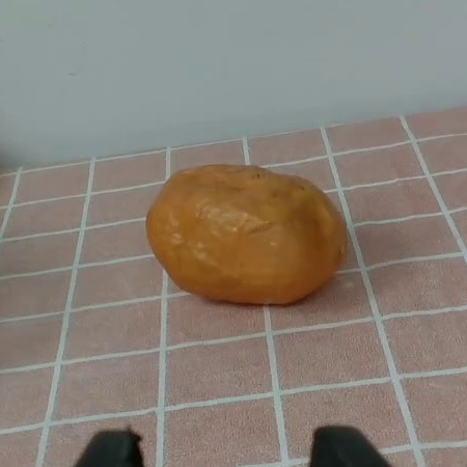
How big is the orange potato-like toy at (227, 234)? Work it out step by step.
Actual size ≈ 9.2 cm
Opposite edges: (146, 234), (346, 234)
Apparent size = 346 − 146 = 200 px
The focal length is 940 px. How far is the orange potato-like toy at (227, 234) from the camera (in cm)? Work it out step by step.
Depth = focal length × actual size / apparent size = 940 × 9.2 / 200 = 43.2 cm
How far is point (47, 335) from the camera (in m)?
0.451
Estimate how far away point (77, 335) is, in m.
0.447
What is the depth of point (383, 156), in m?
0.540
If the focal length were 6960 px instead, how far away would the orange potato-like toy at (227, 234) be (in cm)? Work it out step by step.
Depth = focal length × actual size / apparent size = 6960 × 9.2 / 200 = 320.2 cm
